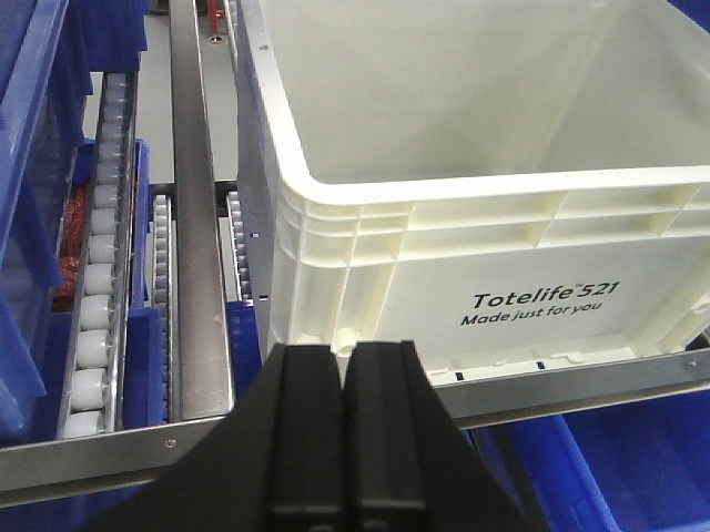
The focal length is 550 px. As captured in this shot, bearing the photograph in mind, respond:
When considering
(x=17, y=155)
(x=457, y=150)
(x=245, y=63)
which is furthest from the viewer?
(x=457, y=150)

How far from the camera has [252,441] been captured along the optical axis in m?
0.083

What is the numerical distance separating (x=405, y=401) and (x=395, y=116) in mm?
496

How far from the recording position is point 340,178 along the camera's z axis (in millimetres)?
601

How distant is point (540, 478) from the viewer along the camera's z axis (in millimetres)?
951

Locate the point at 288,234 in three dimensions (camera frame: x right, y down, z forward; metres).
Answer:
(-0.028, -0.005, 0.286)

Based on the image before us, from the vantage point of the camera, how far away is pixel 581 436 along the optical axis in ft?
3.435

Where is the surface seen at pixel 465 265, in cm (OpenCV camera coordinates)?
(7.5, 1.4, 33.2)

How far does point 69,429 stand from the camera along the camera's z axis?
40.4 centimetres

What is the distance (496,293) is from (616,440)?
0.870m

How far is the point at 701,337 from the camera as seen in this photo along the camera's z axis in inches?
19.06

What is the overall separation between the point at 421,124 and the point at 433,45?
87 millimetres

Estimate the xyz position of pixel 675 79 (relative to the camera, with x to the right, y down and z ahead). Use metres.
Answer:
(0.294, -0.145, 0.485)

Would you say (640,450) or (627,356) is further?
(640,450)

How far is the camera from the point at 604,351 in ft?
1.571

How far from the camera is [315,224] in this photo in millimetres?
271

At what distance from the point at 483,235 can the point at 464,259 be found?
22mm

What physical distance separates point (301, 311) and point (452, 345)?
0.141 metres

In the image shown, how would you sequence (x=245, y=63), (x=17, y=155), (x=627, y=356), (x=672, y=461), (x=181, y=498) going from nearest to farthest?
(x=181, y=498)
(x=17, y=155)
(x=245, y=63)
(x=627, y=356)
(x=672, y=461)

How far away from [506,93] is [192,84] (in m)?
0.363

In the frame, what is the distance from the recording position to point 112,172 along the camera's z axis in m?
0.577

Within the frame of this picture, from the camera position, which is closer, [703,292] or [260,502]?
[260,502]

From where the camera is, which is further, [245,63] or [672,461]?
[672,461]
